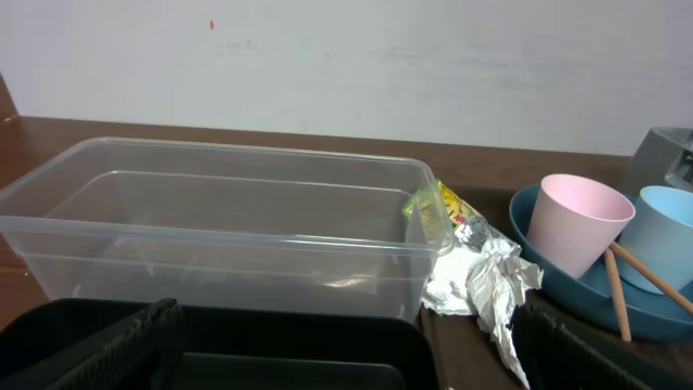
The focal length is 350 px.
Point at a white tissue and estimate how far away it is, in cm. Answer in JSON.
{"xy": [480, 283], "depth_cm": 27.9}
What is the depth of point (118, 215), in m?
0.35
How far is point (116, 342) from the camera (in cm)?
7.0
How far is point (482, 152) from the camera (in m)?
0.60
